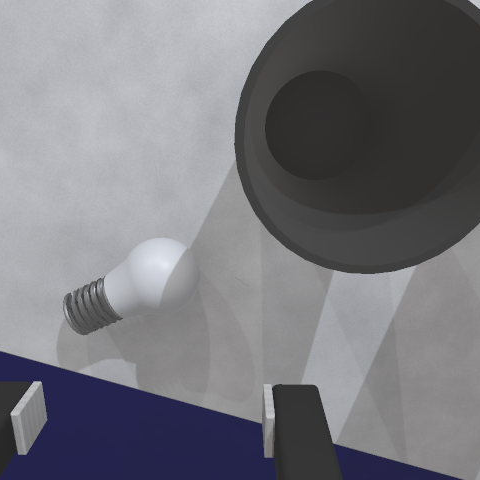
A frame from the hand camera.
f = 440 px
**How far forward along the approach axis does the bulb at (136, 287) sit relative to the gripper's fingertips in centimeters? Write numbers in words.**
Nine centimetres

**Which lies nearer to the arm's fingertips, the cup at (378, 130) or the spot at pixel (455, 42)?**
The spot at pixel (455, 42)

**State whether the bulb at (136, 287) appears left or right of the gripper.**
Left

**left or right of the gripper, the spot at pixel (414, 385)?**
Right

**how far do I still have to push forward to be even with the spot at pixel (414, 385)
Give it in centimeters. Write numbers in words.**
Thirteen centimetres

